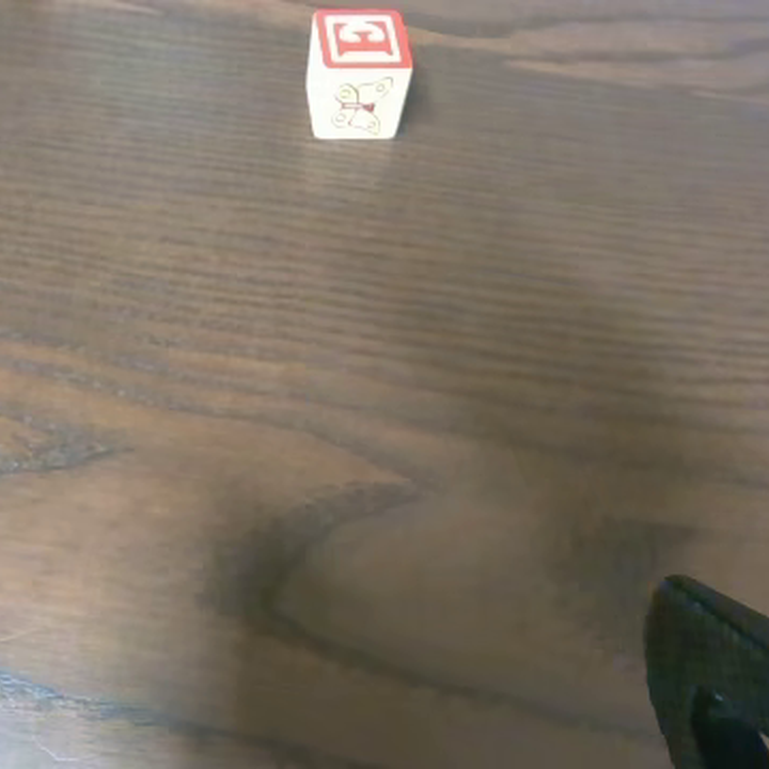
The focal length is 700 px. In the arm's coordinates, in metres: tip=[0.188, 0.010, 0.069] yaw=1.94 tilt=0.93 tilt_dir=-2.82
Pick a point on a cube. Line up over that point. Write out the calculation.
Cube: at (359, 71)
Spot straight below the gripper: (276, 686)
Error right in the image ~ 0.021 m
Error up in the image ~ 0.179 m
Image right, in the arm's axes = (cos(yaw), sin(yaw)) = (cos(1.94), sin(1.94)) = (-0.361, 0.933)
Image up, in the arm's axes = (-sin(yaw), cos(yaw)) = (-0.933, -0.361)
Move = error right * image right + error up * image up = 0.021 * (-0.361, 0.933) + 0.179 * (-0.933, -0.361) = (-0.175, -0.045) m
Goal = tip + move = (0.188, 0.010) + (-0.175, -0.045) = (0.013, -0.035) m
Distance to move = sqrt((-0.175)**2 + (-0.045)**2) = 0.181 m
Already lined up (within 0.02 m)? 0.181 >= 0.02, so no
